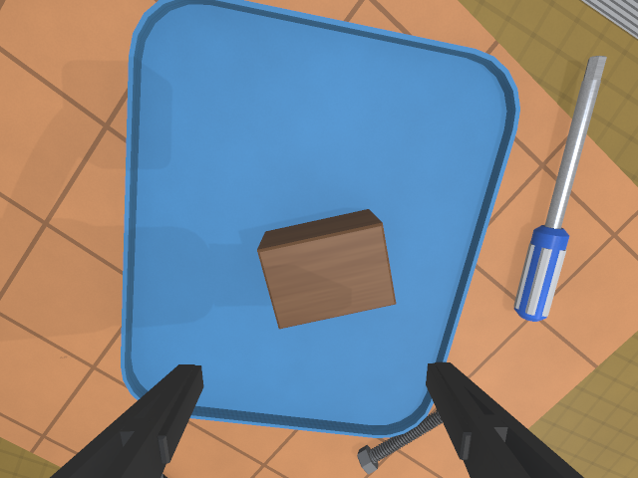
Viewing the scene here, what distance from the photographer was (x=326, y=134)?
16.5 cm

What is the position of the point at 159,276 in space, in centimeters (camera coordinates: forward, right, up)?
(18.0, -8.4, -2.0)

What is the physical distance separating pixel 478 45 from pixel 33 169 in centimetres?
21.9

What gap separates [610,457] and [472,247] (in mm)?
191

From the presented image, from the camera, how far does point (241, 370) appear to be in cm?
19.7

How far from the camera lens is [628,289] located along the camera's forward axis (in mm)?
196

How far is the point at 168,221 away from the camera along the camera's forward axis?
17.2 centimetres

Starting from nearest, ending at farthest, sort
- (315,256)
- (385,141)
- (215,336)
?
(315,256), (385,141), (215,336)

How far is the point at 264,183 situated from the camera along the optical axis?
169 mm

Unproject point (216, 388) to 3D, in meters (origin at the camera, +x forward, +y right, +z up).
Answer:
(0.199, -0.059, -0.087)

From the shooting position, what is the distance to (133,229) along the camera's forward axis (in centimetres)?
17.0

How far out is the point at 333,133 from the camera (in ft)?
0.54

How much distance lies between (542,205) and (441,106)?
7.8cm

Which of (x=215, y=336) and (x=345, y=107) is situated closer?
(x=345, y=107)

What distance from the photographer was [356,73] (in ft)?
0.52

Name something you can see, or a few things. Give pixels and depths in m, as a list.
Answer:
- block (327,268): 0.146 m
- screwdriver (551,234): 0.170 m
- bolt (395,443): 0.208 m
- tray (290,154): 0.166 m

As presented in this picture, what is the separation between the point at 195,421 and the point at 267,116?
18.2cm
